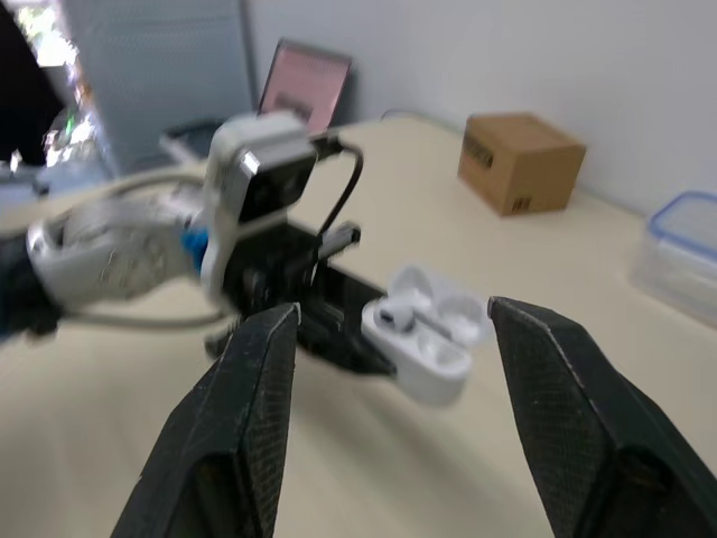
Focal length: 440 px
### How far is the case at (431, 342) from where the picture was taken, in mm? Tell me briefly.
190 mm.

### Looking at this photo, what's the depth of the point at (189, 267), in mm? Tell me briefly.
It's roughly 282 mm from the lens.

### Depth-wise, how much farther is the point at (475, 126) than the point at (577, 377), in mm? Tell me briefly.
Around 564 mm, I think.

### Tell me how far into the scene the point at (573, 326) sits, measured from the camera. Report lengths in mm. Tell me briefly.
77 mm from the camera.

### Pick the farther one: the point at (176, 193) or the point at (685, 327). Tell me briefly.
That would be the point at (685, 327).

